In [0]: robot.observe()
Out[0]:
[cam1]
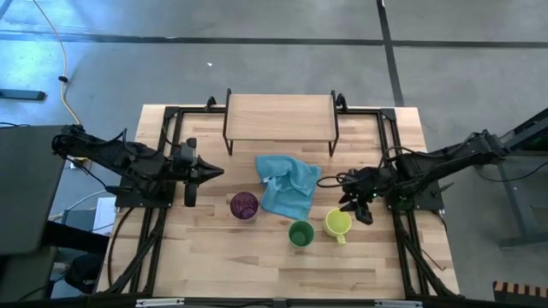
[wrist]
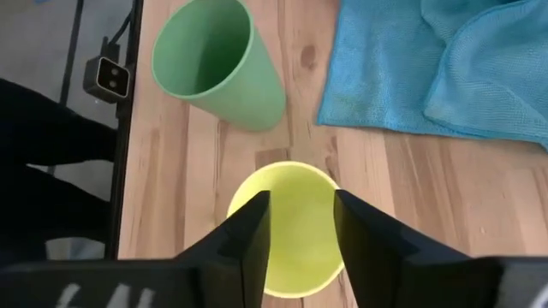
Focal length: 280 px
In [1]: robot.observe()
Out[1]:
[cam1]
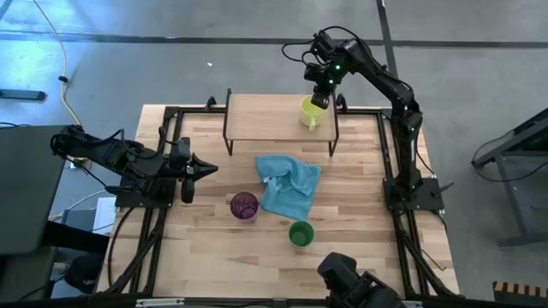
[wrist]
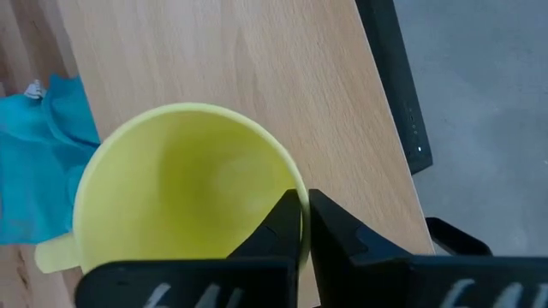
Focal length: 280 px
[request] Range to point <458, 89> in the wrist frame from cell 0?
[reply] 0.234 m, roughly.
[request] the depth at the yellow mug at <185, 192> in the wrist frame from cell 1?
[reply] Around 0.141 m.
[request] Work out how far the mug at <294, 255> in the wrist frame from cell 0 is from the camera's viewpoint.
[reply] Approximately 0.249 m.
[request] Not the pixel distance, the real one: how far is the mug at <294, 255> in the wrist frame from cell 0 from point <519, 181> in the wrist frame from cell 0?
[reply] Estimated: 0.193 m.
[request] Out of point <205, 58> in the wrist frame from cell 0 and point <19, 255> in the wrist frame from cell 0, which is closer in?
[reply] Point <205, 58> in the wrist frame from cell 0, by the look of it.
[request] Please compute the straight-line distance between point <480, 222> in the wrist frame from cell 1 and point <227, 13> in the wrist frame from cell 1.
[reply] That's roughly 1.246 m.
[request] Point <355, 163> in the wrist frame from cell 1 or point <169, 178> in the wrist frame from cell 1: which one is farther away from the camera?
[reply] Point <355, 163> in the wrist frame from cell 1 is the more distant one.
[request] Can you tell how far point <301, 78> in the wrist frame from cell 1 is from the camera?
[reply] Maybe 0.183 m.
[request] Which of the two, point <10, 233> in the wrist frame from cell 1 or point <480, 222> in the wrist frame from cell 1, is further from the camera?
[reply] Farther: point <480, 222> in the wrist frame from cell 1
